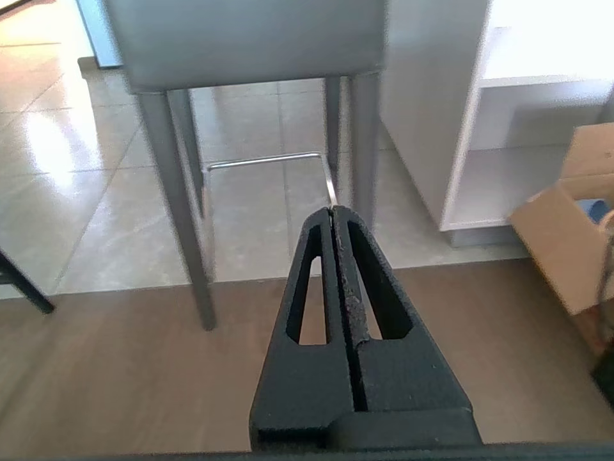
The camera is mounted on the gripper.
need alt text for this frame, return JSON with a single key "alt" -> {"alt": "Closed black gripper pointing toward a grey seat with metal legs, on a floor that is part tile and part brown"}
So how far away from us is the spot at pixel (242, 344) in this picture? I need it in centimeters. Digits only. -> 90
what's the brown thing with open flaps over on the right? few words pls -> an open cardboard box
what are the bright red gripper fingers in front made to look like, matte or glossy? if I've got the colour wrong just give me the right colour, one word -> Black
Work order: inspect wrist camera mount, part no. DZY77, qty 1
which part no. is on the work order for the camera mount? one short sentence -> The part number is DZY77.
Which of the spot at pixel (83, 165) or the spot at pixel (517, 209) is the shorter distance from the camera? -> spot at pixel (517, 209)
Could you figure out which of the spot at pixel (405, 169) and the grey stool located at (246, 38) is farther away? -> spot at pixel (405, 169)
